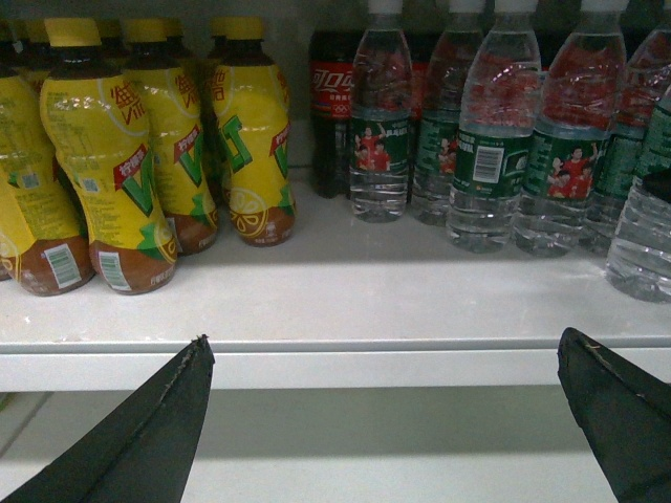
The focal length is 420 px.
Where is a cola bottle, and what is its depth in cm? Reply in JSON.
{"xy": [333, 104], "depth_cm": 46.1}
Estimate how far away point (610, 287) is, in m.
0.367
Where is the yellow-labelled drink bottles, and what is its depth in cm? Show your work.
Pixel: (135, 146)
Endpoints: (62, 168), (148, 137)
Size in pixels = sqrt((148 - 62)^2 + (168 - 137)^2) = 91 px
True size: about 6.1 cm
Distance from the camera = focal length * true size / size in pixels = 420 * 6.1 / 91 = 28.2 cm
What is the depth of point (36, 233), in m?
0.321
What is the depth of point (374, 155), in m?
0.432
